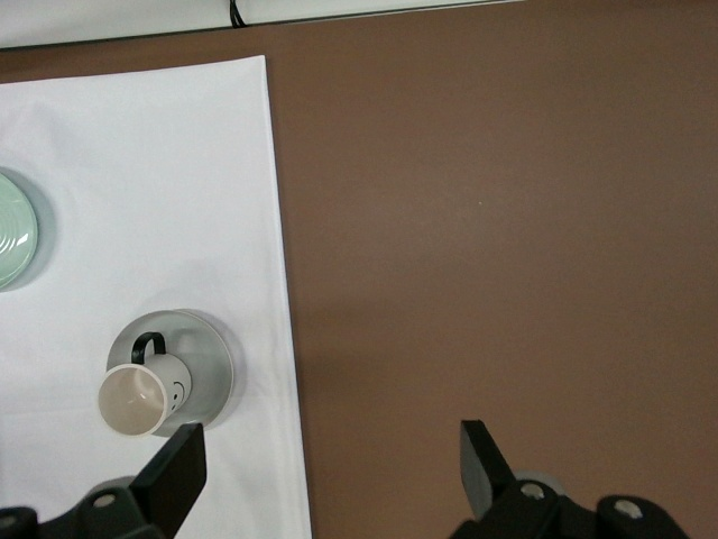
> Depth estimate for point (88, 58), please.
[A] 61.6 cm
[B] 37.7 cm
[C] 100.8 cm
A
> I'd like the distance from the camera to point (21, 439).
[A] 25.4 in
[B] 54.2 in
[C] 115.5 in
A
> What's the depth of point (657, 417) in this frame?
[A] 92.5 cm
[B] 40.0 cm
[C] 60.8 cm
C
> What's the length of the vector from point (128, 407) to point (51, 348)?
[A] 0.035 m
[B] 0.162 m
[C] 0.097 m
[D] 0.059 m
B
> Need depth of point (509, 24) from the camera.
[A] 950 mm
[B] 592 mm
B
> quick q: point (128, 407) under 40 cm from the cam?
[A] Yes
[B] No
B
